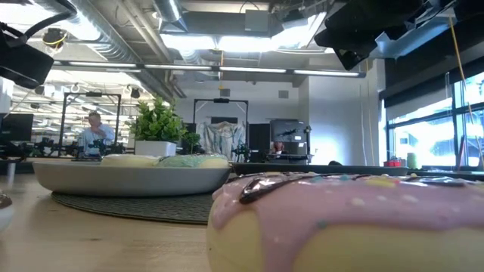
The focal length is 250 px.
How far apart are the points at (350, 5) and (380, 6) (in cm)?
2.8
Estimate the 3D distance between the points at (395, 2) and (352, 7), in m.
0.04
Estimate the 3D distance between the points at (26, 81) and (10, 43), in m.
0.04
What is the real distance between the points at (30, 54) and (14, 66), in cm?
1.8
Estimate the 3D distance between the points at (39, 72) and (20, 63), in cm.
1.6
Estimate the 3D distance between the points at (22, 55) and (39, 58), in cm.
1.3
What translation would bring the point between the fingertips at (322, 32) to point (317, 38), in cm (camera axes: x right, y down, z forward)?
-0.2, 0.1, 1.0
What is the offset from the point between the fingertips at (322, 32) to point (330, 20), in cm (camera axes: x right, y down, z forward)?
0.3, -0.6, -1.4
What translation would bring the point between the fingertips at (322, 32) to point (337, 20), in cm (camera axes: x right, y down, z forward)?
1.0, -0.6, -1.5
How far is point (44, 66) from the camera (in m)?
0.25
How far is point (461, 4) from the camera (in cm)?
30.1
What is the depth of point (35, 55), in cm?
24.2
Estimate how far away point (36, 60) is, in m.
0.24
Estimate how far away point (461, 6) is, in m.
0.30
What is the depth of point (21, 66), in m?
0.23
